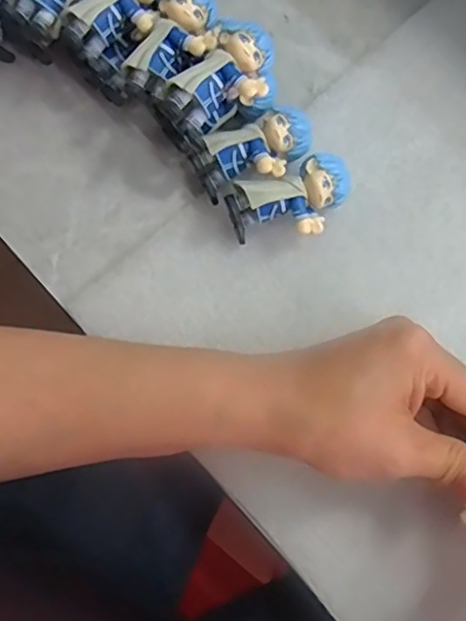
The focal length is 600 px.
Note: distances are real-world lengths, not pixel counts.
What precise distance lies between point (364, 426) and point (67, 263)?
0.563 feet

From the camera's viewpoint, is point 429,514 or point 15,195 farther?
point 15,195

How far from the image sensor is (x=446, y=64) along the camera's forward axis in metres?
0.321

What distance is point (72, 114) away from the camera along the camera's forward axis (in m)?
0.326

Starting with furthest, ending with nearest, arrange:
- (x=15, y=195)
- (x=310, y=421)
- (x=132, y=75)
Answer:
(x=15, y=195)
(x=132, y=75)
(x=310, y=421)

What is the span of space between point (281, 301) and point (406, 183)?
0.092m

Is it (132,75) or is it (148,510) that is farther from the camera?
(148,510)

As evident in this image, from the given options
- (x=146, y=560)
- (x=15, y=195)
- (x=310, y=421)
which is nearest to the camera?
(x=310, y=421)

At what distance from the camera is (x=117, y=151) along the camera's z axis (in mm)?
324

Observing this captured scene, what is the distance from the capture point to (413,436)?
240mm

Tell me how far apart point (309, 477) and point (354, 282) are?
0.098 metres

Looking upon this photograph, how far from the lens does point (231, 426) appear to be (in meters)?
0.245

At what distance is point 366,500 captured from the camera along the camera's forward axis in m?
0.290

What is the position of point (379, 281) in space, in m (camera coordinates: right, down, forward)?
(0.075, -0.015, 0.305)

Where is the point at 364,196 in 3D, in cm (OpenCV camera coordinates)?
(7.0, -6.1, 31.3)

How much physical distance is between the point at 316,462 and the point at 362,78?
0.208 m

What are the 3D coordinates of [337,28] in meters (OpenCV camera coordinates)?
(0.060, -0.161, 0.331)

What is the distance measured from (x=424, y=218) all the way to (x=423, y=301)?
0.145 ft

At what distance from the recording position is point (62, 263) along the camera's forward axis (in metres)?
0.314

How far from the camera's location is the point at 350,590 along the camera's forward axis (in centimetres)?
28.2

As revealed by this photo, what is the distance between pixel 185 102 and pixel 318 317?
4.82 inches

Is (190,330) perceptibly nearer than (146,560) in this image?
Yes

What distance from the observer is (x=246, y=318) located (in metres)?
0.303
